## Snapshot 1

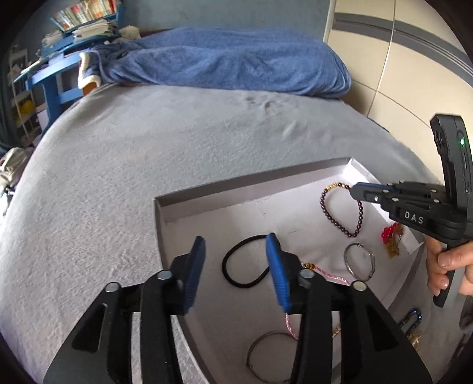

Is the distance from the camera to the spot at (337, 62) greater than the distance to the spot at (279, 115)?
Yes
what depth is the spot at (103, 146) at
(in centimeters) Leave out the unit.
25.7
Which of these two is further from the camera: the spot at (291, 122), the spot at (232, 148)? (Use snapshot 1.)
spot at (291, 122)
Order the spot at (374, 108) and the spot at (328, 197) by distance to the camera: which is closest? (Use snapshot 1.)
spot at (328, 197)
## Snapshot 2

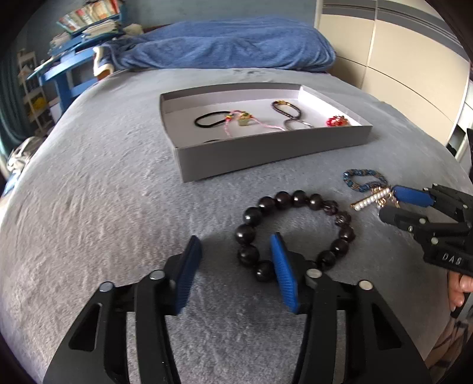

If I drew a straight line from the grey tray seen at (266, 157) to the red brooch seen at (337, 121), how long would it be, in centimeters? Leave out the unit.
18.2
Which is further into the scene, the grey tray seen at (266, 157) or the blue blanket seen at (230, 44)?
blue blanket
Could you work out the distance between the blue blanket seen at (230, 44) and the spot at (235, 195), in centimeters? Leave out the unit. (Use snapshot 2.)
96.3
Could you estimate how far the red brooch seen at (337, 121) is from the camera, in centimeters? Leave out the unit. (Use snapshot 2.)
25.0
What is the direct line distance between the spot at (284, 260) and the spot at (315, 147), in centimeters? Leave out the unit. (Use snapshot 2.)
15.2
